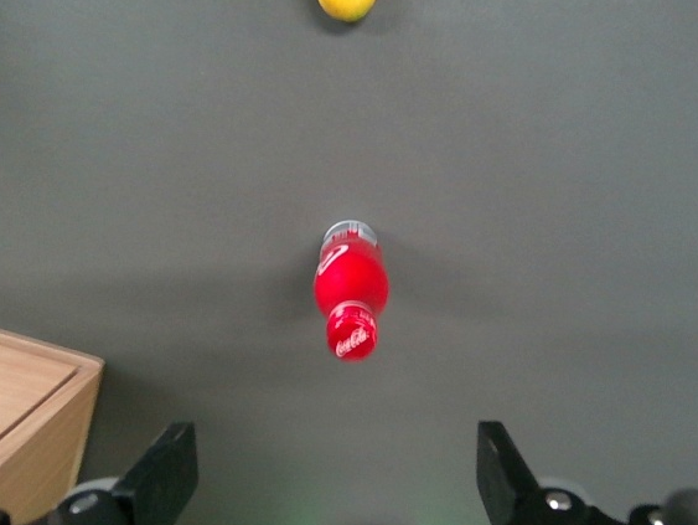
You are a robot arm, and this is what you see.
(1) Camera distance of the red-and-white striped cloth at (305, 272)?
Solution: I can't find the red-and-white striped cloth in this picture.
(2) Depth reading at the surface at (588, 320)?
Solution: approximately 17.9 inches
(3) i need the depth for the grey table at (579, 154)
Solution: approximately 16.2 inches
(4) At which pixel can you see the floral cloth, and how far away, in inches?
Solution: I can't tell, because I don't see any floral cloth.
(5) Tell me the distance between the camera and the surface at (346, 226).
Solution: approximately 16.0 inches
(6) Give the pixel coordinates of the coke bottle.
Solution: (351, 289)
